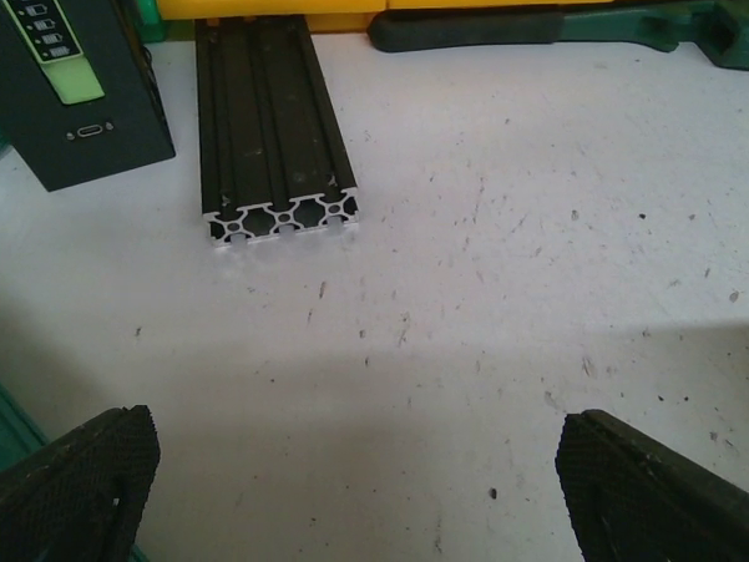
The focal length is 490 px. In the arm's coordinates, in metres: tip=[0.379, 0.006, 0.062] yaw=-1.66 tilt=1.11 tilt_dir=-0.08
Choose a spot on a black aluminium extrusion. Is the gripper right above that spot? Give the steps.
Black aluminium extrusion: pixel (277, 172)
Spot straight below the gripper: (368, 504)
Gap right in the image ≈ -0.036 m
Gap up in the image ≈ 0.119 m
Image right, in the arm's axes = (cos(yaw), sin(yaw)) = (cos(-1.66), sin(-1.66)) = (-0.089, -0.996)
Image up, in the arm's axes = (-sin(yaw), cos(yaw)) = (0.996, -0.089)
Move = gap right × image right + gap up × image up = -0.036 × (-0.089, -0.996) + 0.119 × (0.996, -0.089) = (0.122, 0.025) m
New position = tip + move = (0.379, 0.006) + (0.122, 0.025) = (0.501, 0.031) m
Distance to move = √(0.122² + 0.025²) = 0.125 m
Lined up (within 0.02 m)? 0.125 ≥ 0.02, so no
